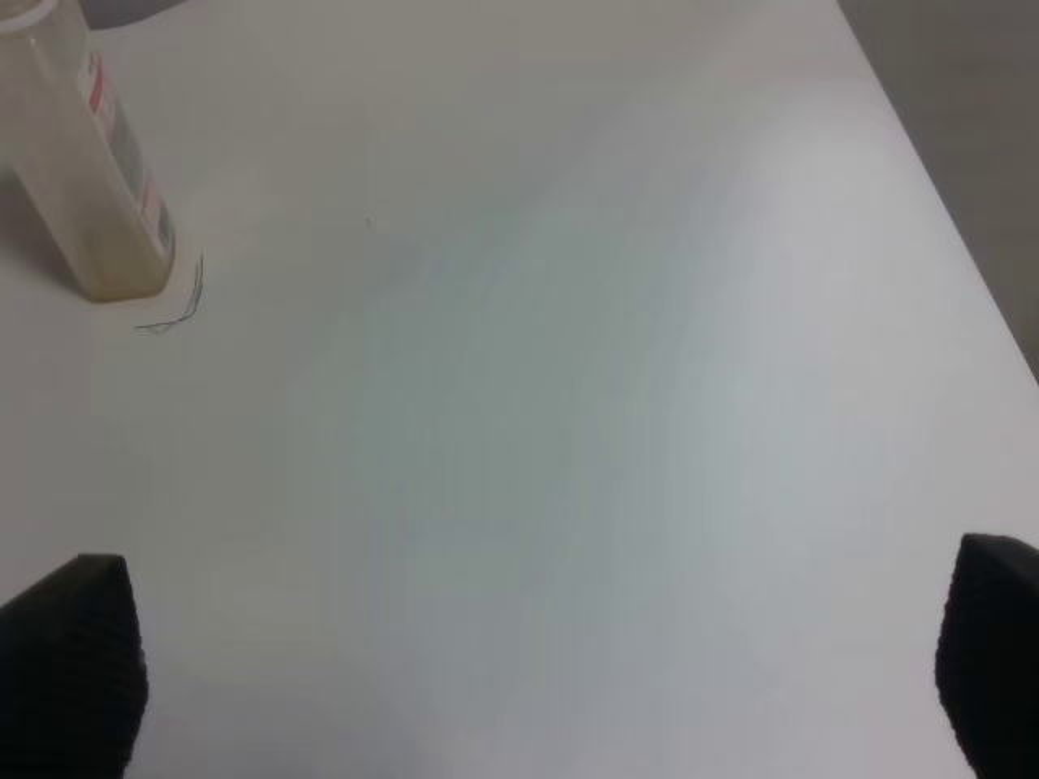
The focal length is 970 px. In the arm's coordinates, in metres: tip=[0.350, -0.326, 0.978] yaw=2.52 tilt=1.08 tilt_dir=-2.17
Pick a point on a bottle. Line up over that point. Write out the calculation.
Bottle: at (67, 137)
Spot straight below the gripper: below the picture
Gap right in the picture ≈ -0.190 m
Gap up in the picture ≈ 0.282 m
Picture right, in the arm's axes = (cos(yaw), sin(yaw)) = (cos(2.52), sin(2.52)) = (-0.813, 0.582)
Picture up, in the arm's axes = (-sin(yaw), cos(yaw)) = (-0.582, -0.813)
Move = gap right × picture right + gap up × picture up = -0.190 × (-0.813, 0.582) + 0.282 × (-0.582, -0.813) = (-0.010, -0.340) m
New position = tip + move = (0.350, -0.326) + (-0.010, -0.340) = (0.340, -0.666) m
Distance to move = √((-0.010)² + (-0.340)²) = 0.340 m
Lined up before the move (within 0.02 m)? 0.340 ≥ 0.02, so no
